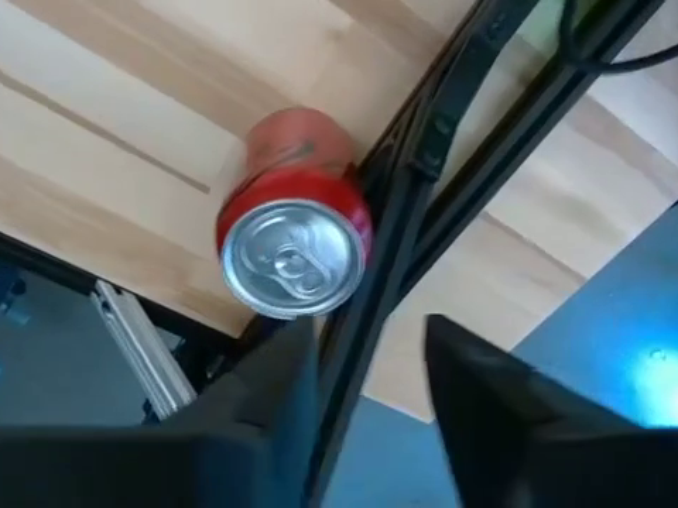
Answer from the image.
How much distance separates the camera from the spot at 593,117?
11.0 inches
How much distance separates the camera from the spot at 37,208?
11.4 inches
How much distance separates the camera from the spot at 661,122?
11.1 inches
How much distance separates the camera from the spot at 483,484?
3.0 inches
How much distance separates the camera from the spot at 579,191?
12.0 inches
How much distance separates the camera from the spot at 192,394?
11.6 inches
